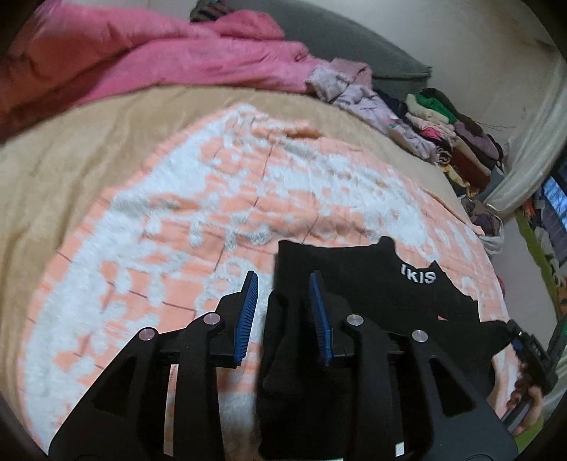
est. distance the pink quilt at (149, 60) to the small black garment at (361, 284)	701 mm
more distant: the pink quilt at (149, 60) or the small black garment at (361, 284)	the pink quilt
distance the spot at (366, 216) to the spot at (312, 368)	226 mm
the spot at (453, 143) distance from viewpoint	1219 mm
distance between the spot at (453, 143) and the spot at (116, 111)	1941 mm
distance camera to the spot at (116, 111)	302 mm
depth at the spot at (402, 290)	238 mm
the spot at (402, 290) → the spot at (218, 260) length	220 mm
